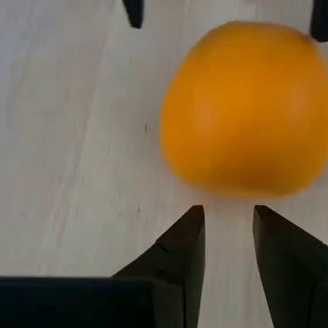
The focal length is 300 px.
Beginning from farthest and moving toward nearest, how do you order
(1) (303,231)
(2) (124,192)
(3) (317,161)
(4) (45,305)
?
(2) (124,192) > (3) (317,161) > (1) (303,231) > (4) (45,305)

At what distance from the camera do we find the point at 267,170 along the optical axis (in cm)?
11.4

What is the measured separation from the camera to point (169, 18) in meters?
0.20

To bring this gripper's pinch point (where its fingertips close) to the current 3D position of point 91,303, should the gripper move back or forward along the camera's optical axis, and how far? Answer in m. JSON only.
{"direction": "back", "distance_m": 0.070}

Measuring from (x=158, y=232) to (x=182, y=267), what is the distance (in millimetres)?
96

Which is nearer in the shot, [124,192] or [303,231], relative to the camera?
[303,231]

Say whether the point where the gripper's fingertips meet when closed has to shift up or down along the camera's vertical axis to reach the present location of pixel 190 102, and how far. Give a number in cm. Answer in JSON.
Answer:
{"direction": "up", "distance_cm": 4.5}

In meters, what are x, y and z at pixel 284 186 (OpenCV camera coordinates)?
(0.051, 0.009, 0.119)

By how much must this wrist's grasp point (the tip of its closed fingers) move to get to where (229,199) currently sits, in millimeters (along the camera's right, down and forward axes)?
(13, -1, 52)

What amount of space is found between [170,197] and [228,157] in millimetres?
56

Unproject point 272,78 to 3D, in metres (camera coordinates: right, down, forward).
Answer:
(0.041, -0.032, 0.107)

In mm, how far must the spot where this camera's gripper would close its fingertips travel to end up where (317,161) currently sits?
48

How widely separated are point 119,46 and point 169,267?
168 mm

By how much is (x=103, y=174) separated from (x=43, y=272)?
5.8 centimetres

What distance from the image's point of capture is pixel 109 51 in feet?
0.64

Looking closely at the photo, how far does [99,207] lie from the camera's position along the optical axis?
16.4 centimetres

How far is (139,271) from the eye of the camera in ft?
0.20

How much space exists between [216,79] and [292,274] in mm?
76

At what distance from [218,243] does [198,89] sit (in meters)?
0.08

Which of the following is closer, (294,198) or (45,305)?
(45,305)

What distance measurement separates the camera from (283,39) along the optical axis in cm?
11.3

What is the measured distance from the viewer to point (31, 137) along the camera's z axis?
18.0 cm

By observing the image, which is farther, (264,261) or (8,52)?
(8,52)

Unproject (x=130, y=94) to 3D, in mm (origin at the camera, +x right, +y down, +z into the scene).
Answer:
(-20, -43, 185)

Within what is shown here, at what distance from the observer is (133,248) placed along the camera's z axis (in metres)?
0.16

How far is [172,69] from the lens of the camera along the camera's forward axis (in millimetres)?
189

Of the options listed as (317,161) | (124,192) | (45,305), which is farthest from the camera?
(124,192)
